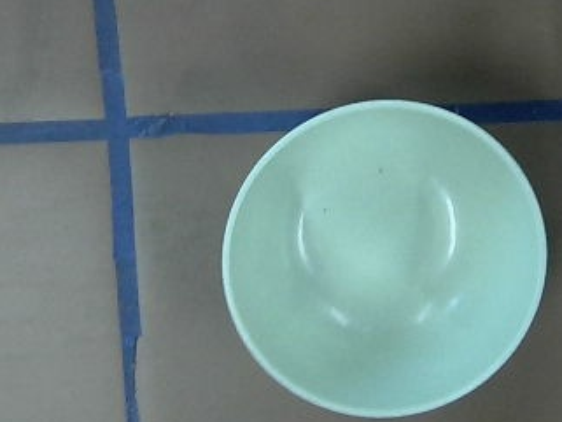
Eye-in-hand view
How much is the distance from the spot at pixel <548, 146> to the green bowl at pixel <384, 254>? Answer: 9.5 centimeters.
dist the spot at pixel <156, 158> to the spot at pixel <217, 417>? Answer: 13.4 centimeters.
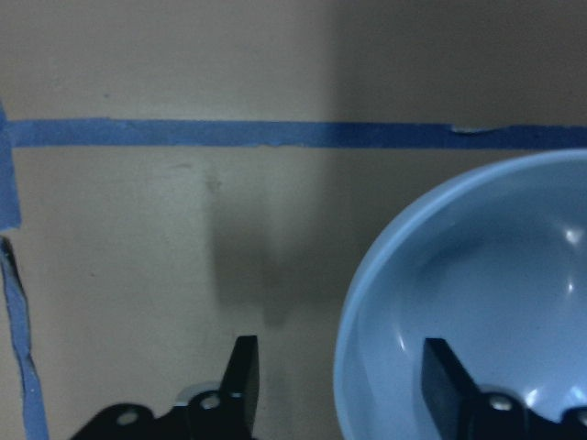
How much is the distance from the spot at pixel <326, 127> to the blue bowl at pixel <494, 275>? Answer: 9.0 centimeters.
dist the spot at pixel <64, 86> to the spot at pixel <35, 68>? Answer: 1.2 centimeters.
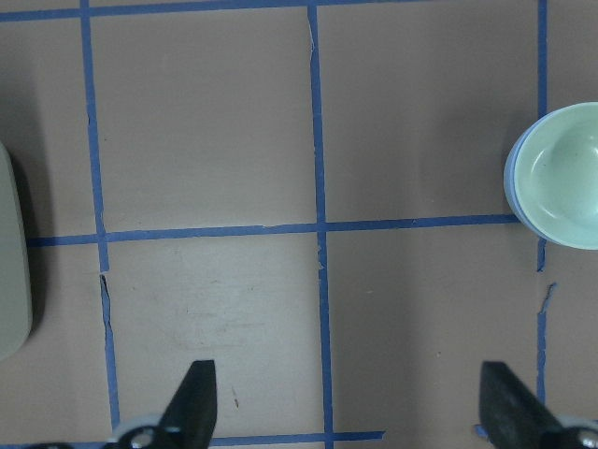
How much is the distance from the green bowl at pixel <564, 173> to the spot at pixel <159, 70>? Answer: 44.5 centimeters.
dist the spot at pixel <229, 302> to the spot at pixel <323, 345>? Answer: 11.7 centimeters.
